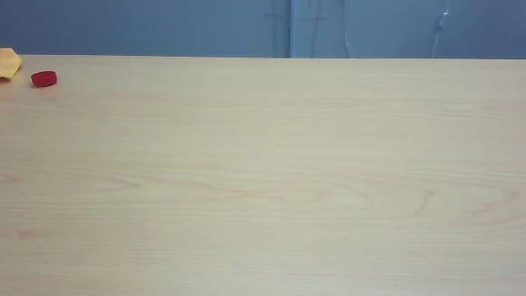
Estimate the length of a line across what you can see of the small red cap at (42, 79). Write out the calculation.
True span ≈ 3.4 cm
Edge pixels: (31, 79), (56, 79)
Apparent span = 56 − 31 = 25 px
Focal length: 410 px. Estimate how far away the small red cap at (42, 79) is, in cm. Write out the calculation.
Depth = focal length × true span / apparent span = 410 × 3.4 / 25 = 55.8 cm
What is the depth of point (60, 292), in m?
0.28
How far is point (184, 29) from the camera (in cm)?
177.6
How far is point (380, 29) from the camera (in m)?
1.73
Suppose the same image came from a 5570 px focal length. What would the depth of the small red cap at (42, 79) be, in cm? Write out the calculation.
Depth = focal length × true span / apparent span = 5570 × 3.4 / 25 = 757.5 cm
